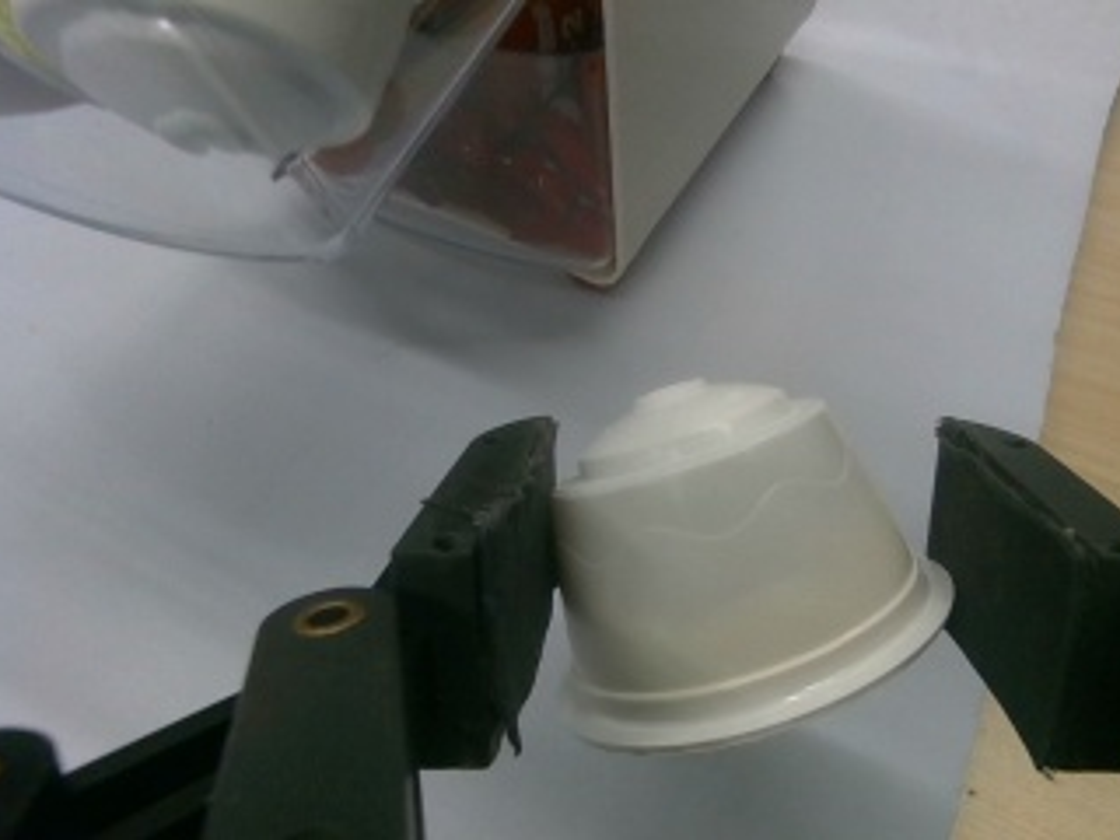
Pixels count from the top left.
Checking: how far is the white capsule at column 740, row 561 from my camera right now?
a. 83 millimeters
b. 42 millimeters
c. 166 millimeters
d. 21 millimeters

a

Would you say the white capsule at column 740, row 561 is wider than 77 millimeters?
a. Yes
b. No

b

